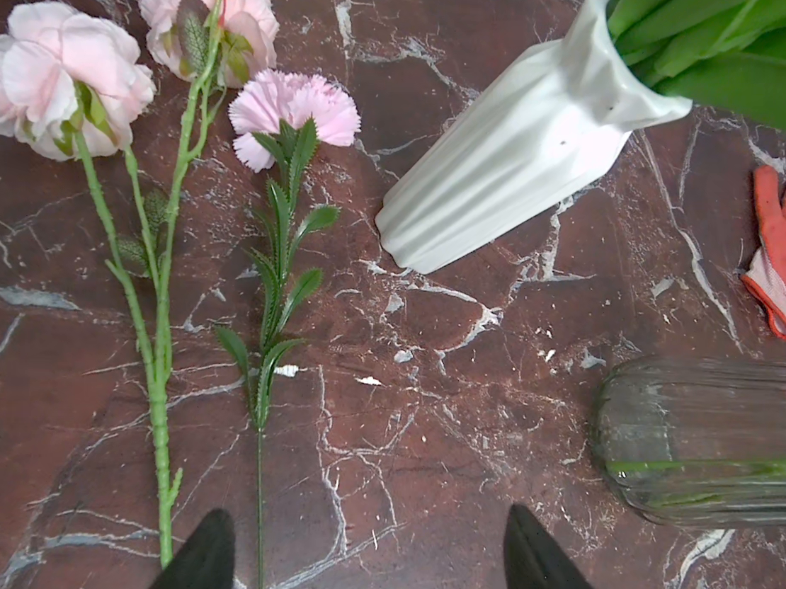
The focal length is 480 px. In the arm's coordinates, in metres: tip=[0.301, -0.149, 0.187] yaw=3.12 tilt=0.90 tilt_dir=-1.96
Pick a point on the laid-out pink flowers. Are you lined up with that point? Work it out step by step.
Laid-out pink flowers: at (59, 76)
Spot straight below the gripper: (225, 476)
Error right in the image ≈ -0.099 m
Error up in the image ≈ 0.162 m
Image right, in the arm's axes = (cos(yaw), sin(yaw)) = (cos(3.12), sin(3.12)) = (-1.000, 0.022)
Image up, in the arm's axes = (-sin(yaw), cos(yaw)) = (-0.022, -1.000)
Move = error right × image right + error up × image up = -0.099 × (-1.000, 0.022) + 0.162 × (-0.022, -1.000) = (0.095, -0.164) m
Target = tip + move = (0.301, -0.149) + (0.095, -0.164) = (0.396, -0.313) m
Distance to move = √(0.095² + (-0.164)²) = 0.190 m
Lined up (within 0.02 m)? 0.190 ≥ 0.02, so no
